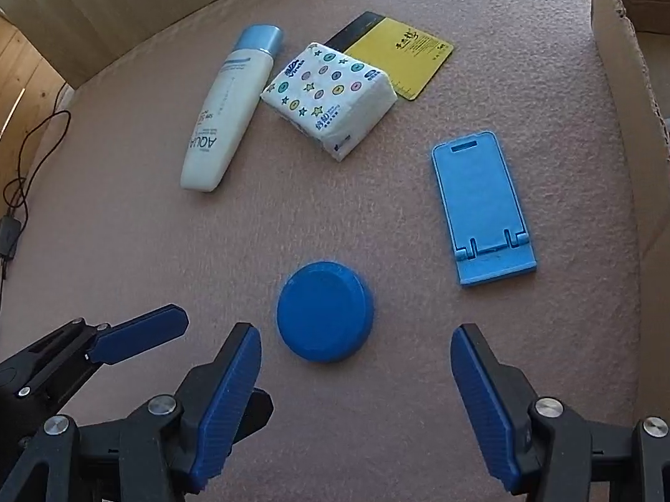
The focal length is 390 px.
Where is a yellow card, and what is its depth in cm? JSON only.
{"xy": [395, 47], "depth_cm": 23.6}
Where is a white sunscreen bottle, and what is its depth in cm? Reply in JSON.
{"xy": [232, 98], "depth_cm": 25.2}
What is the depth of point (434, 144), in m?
0.201
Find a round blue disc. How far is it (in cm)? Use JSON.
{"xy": [326, 306], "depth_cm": 18.1}
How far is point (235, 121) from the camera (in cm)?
25.1
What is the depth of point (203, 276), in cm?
23.7
